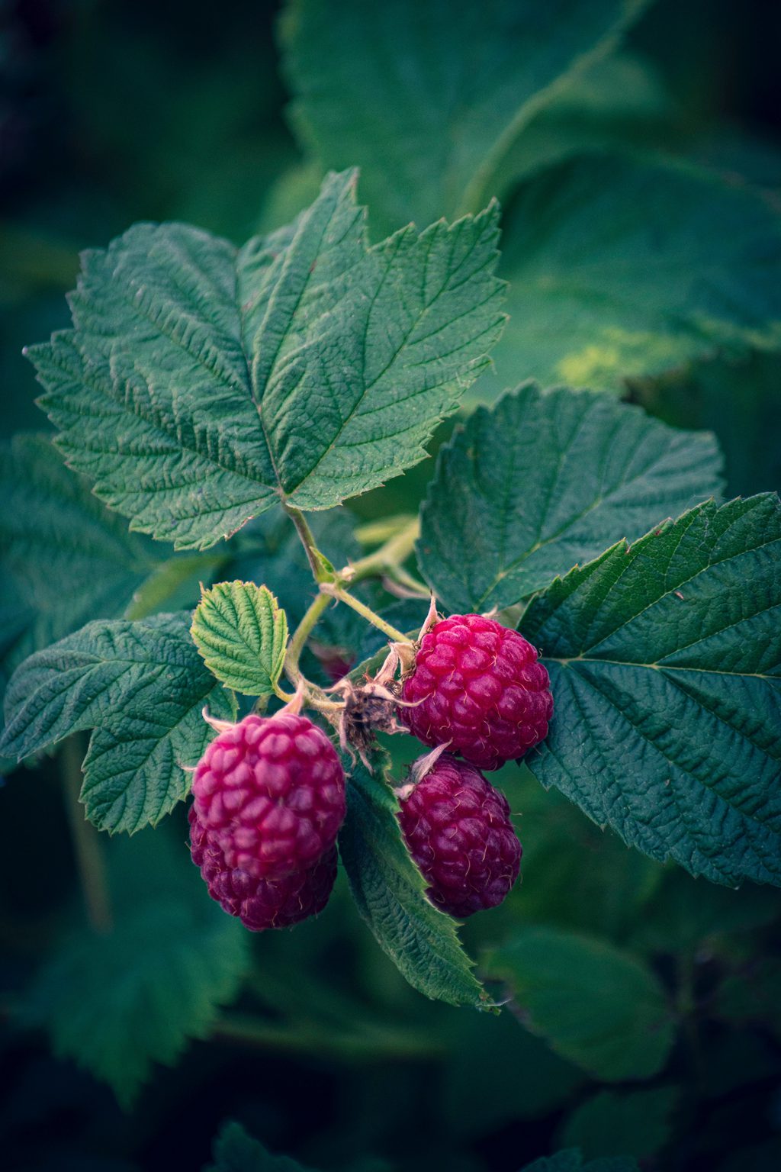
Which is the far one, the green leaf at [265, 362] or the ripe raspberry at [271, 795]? I think the green leaf.
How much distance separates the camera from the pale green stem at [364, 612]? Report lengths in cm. It's about 14.2 cm away.
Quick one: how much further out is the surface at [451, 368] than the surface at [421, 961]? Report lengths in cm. Close to 2.0 cm.
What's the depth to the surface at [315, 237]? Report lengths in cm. Roughly 15.8 cm from the viewpoint.
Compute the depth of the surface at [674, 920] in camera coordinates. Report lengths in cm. 22.7 cm, roughly.
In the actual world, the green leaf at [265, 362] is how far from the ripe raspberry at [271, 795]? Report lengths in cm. About 6.1 cm.
